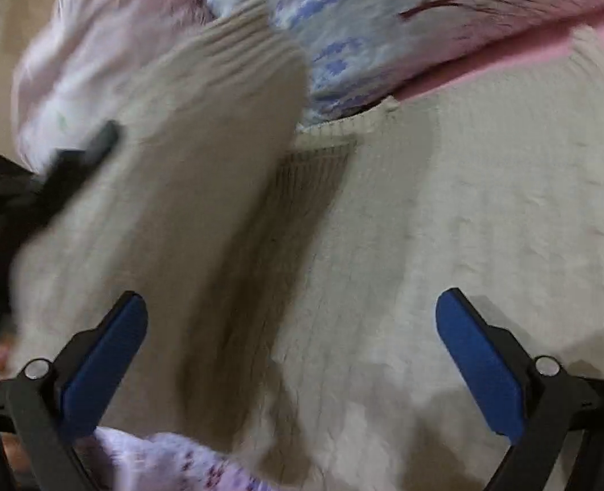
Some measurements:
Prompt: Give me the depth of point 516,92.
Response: 14.6 centimetres

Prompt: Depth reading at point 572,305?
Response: 9.1 centimetres

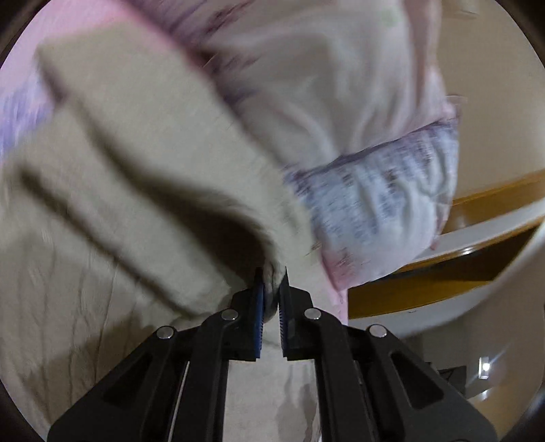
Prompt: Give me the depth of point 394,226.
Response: 36.4 centimetres

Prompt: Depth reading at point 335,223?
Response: 34.7 centimetres

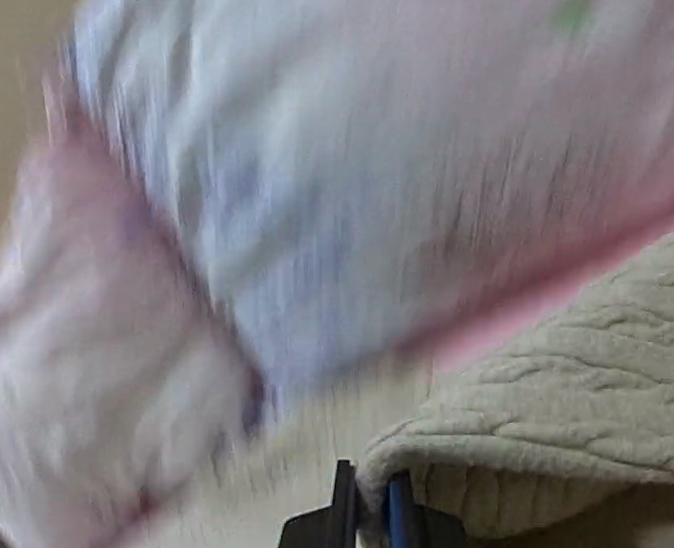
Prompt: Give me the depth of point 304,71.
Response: 24.3 centimetres

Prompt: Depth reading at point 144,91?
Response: 29.3 centimetres

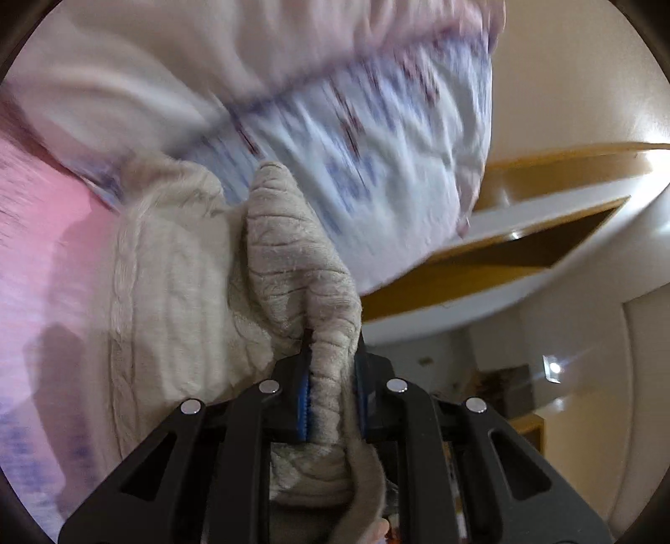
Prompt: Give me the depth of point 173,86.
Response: 9.6 centimetres

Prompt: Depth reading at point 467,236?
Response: 66.3 centimetres

